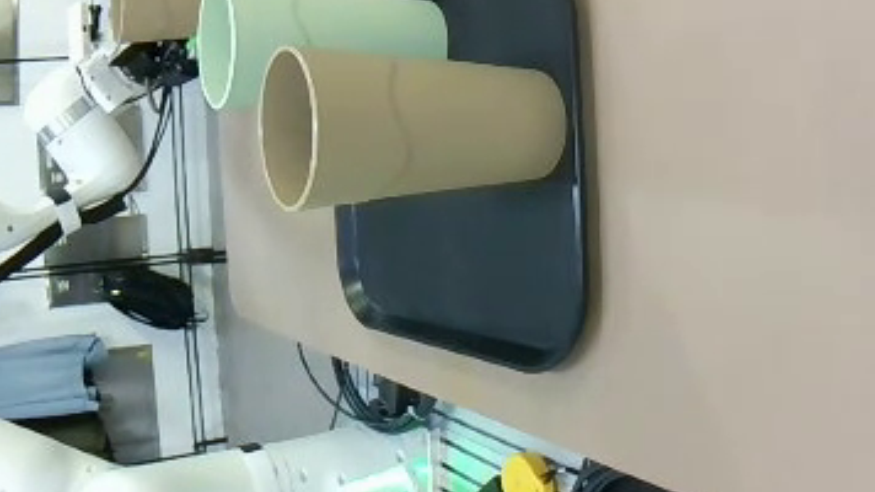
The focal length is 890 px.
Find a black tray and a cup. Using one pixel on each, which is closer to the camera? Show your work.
Black tray: pixel (475, 271), depth ≈ 60.2 cm
Cup: pixel (355, 124), depth ≈ 42.4 cm
Comparison: 42.4 < 60.2
Closer: cup
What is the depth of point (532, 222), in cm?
53.7
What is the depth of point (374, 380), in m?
1.048
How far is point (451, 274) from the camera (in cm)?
63.6
